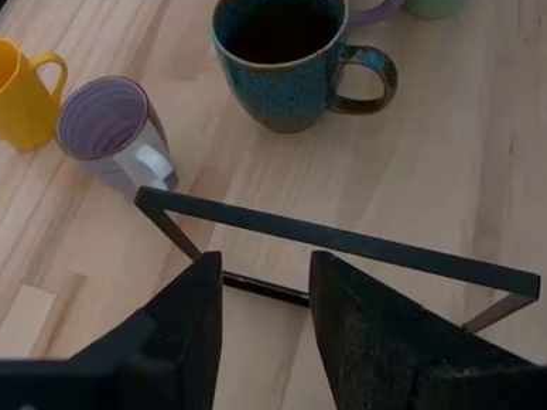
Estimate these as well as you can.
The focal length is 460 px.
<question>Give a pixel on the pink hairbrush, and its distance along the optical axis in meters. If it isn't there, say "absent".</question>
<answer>absent</answer>
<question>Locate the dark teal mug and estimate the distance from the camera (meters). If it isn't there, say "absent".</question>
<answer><286, 47>, 0.383 m</answer>
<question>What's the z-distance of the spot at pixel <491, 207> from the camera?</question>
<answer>About 0.419 m</answer>
